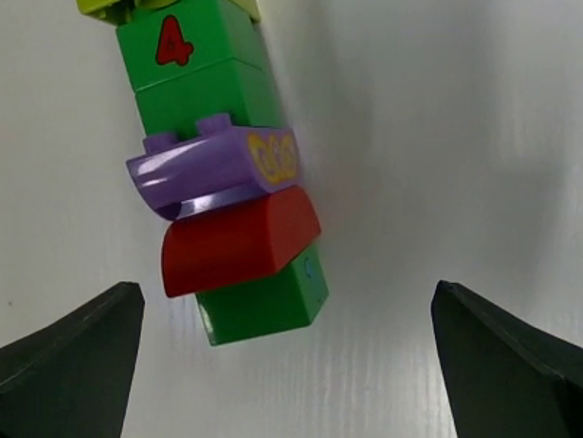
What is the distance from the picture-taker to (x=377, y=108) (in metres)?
0.192

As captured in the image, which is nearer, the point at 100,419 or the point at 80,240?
the point at 100,419

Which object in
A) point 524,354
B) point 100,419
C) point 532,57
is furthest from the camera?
point 532,57

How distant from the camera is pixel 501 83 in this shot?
0.182 m

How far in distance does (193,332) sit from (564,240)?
136 millimetres

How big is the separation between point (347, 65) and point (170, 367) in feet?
0.432

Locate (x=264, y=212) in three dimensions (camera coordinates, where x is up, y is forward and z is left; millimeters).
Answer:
(2, 151, 7)

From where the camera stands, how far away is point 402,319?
0.655 feet

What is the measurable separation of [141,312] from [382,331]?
0.087 meters

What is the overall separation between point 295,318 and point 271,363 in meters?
0.059

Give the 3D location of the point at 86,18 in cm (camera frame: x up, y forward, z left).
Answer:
(7.4, 21.1, 7.6)

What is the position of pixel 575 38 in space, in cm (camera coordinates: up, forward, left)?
(5.6, 17.5, -8.8)

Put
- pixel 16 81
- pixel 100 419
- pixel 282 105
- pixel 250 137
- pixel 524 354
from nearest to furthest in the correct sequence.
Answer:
1. pixel 524 354
2. pixel 100 419
3. pixel 250 137
4. pixel 282 105
5. pixel 16 81

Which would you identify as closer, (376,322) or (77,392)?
(77,392)

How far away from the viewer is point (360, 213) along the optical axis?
19.8 centimetres

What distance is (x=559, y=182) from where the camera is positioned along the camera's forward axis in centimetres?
18.2

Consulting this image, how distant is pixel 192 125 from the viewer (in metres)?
0.158

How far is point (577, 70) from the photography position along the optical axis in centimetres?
17.6

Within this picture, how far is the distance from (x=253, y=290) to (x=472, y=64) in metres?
0.101

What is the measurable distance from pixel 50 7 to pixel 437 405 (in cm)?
20.3

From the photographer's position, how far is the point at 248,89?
0.162 m

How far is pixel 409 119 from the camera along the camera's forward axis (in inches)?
7.47

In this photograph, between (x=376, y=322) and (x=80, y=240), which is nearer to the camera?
(x=376, y=322)
